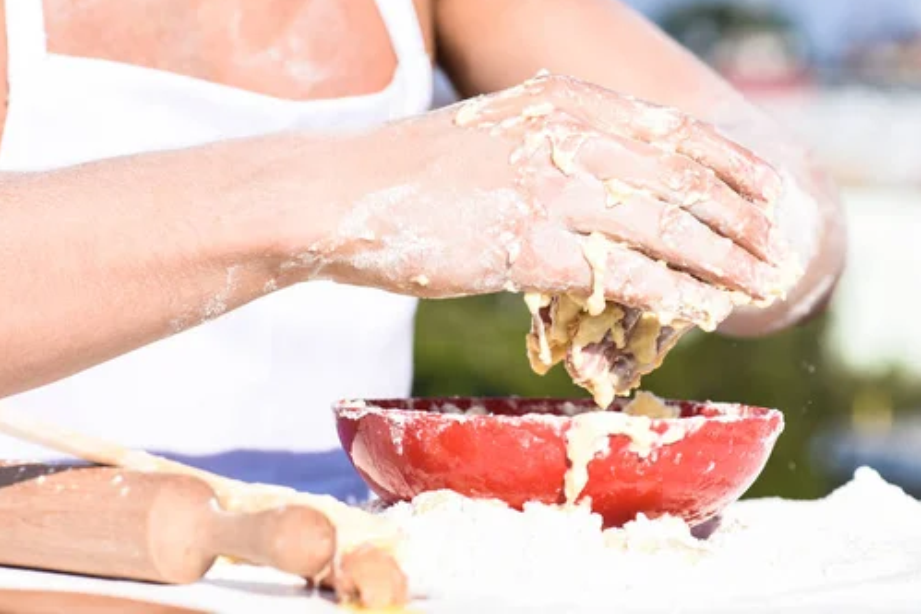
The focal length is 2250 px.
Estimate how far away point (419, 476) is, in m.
0.957
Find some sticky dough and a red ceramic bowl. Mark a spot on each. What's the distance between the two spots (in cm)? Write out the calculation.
Sticky dough: pixel (597, 343), depth ≈ 99.5 cm
Red ceramic bowl: pixel (541, 454), depth ≈ 93.2 cm
Offset across the image ≈ 5.2 cm
Depth offset = 99.5 − 93.2 = 6.3 cm
Distance = √(offset across the image² + depth offset²) = √(5.2² + 6.3²) = 8.2 cm
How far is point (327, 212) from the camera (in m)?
0.963
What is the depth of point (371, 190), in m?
0.961
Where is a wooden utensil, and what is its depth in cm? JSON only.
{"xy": [349, 524], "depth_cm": 84.2}
